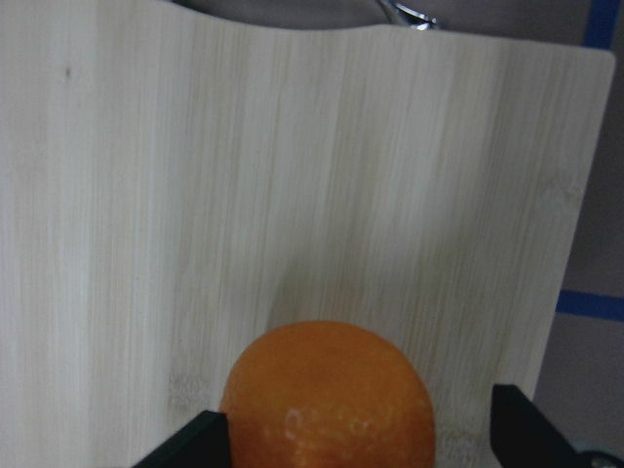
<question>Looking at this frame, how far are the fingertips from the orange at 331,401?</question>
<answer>about 1.8 in</answer>
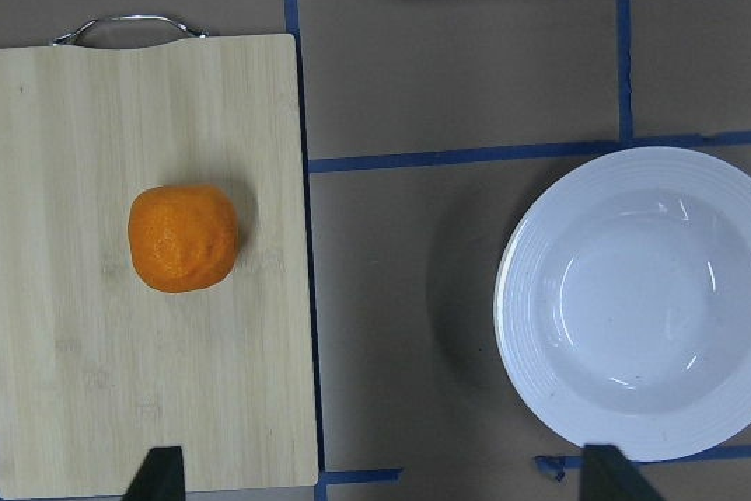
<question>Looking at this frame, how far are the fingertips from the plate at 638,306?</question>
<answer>about 15.5 in</answer>
